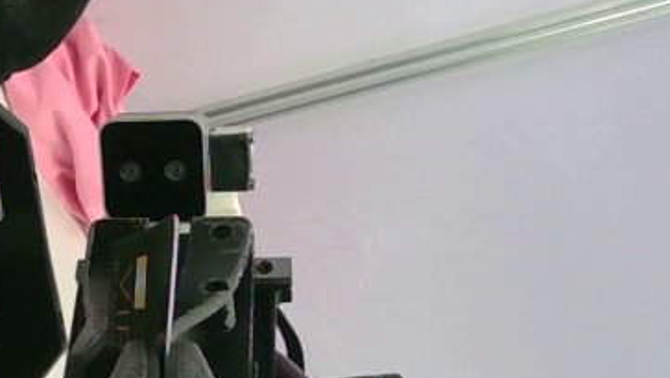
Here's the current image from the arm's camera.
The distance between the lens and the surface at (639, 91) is 1.000 m.
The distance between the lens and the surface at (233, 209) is 0.325 m.
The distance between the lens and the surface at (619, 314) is 0.891 m.
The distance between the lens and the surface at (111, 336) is 0.192 m.
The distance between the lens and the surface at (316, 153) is 0.994 m.
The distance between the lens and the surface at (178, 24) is 0.892 m.
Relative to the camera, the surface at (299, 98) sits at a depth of 1.011 m.
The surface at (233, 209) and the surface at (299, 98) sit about 0.697 m from each other.
